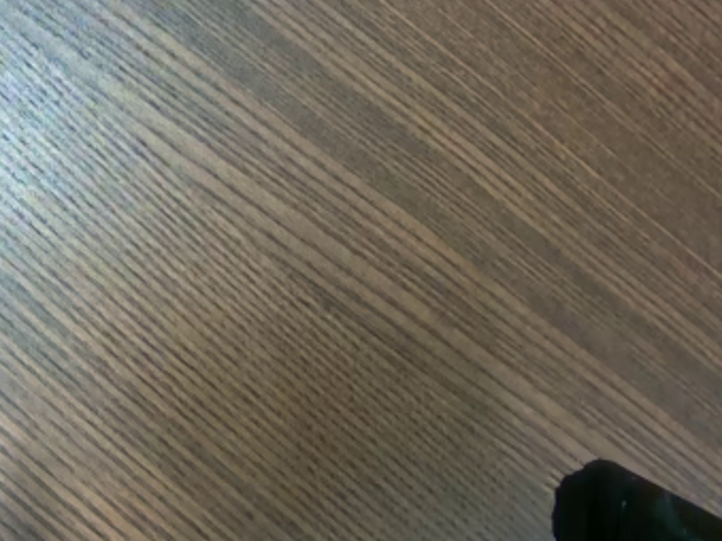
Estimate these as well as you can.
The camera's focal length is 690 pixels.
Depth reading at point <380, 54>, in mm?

162 millimeters.

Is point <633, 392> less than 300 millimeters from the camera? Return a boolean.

True

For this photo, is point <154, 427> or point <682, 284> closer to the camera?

Point <154, 427>.

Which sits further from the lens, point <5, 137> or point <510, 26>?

Point <510, 26>.

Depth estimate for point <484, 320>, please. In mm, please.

167 millimeters.

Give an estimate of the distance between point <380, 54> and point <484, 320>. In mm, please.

66 millimeters.

